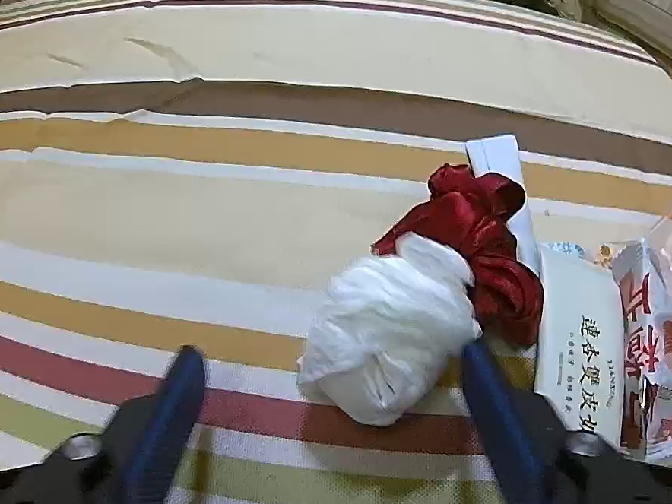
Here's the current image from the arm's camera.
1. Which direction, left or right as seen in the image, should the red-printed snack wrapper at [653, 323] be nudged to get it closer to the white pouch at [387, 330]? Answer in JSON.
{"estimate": "left"}
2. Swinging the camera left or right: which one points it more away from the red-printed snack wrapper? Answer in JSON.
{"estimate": "left"}
